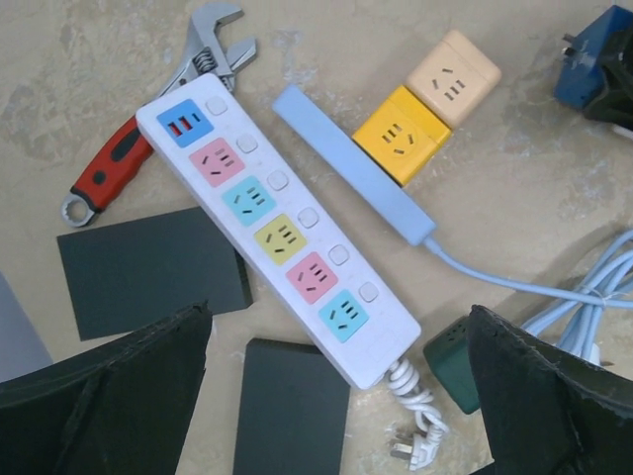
In a left-right flipped copy of this picture, which side would the cream socket block @ (452, 79) be on relative to the blue cube socket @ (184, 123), left or right?
[A] right
[B] left
=> [B]
Is it wrong to say the cream socket block @ (452, 79) isn't to the right of the blue cube socket?
[A] no
[B] yes
=> [B]
